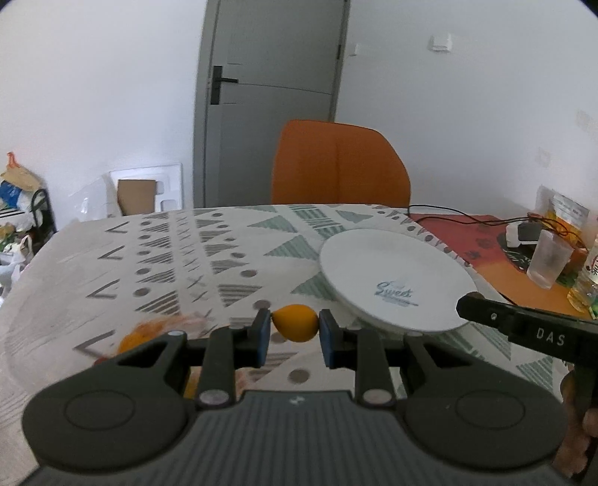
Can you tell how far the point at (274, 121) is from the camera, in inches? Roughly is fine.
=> ~62 inches.
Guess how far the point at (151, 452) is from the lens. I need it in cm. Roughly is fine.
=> ~4 centimeters.
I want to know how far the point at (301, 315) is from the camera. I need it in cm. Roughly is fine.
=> ~14 centimeters.
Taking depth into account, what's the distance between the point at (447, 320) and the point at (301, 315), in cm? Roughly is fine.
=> ~22 centimeters.
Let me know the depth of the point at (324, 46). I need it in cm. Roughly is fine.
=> ~143 centimeters.
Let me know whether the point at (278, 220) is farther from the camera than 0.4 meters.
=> Yes.
